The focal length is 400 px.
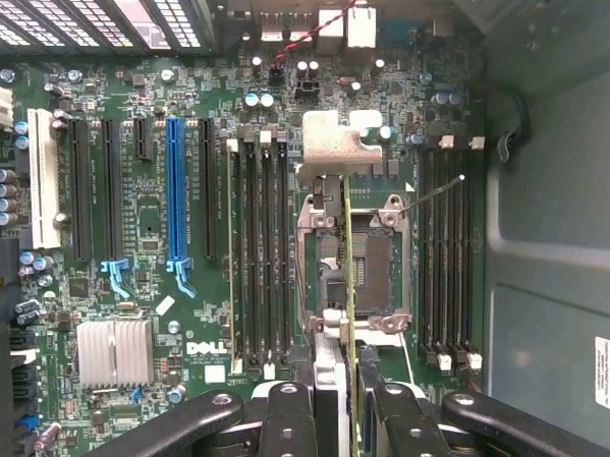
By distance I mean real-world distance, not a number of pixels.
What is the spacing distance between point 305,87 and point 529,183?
0.495 ft

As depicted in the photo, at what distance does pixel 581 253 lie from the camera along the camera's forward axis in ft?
0.623

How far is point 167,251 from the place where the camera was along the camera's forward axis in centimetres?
26.6

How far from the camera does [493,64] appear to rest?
10.44 inches

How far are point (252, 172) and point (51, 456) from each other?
0.235 metres

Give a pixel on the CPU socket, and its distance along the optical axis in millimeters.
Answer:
[379, 274], 270 millimeters

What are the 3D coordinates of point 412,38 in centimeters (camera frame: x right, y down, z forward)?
(7.2, -12.7, 26.7)

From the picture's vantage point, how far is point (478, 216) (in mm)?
275

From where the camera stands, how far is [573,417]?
192 millimetres

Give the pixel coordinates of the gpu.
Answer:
(348, 294)

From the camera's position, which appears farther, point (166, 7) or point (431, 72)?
point (431, 72)

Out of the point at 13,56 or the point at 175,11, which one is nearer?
the point at 175,11

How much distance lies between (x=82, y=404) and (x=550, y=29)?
0.358 meters

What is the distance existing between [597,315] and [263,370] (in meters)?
0.190

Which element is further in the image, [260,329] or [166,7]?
[260,329]

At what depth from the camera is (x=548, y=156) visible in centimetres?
21.8

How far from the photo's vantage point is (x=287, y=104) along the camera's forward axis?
0.268m

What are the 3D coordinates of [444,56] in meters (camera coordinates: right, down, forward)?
(0.095, -0.117, 0.272)

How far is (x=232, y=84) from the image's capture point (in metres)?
0.266
